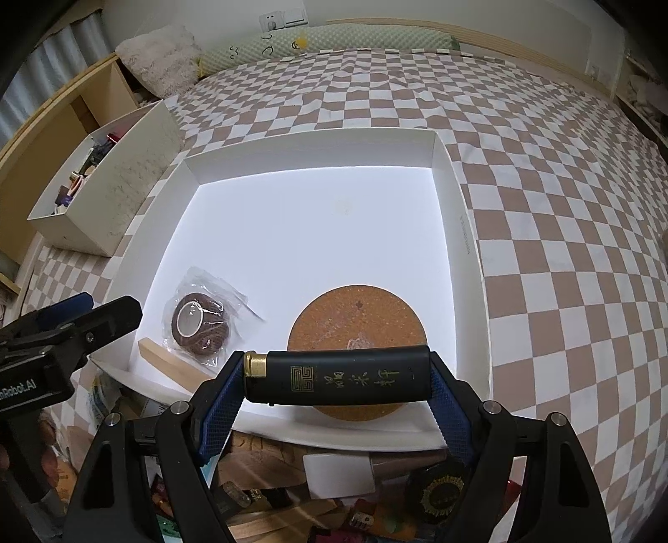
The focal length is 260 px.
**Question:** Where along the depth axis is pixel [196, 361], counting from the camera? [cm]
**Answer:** 18.4cm

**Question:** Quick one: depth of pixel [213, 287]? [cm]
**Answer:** 18.5cm

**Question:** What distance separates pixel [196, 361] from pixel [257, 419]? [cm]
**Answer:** 7.8cm

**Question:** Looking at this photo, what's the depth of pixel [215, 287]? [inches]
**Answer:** 7.3in

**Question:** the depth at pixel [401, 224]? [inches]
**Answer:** 8.8in

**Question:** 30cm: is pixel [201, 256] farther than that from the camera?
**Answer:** no

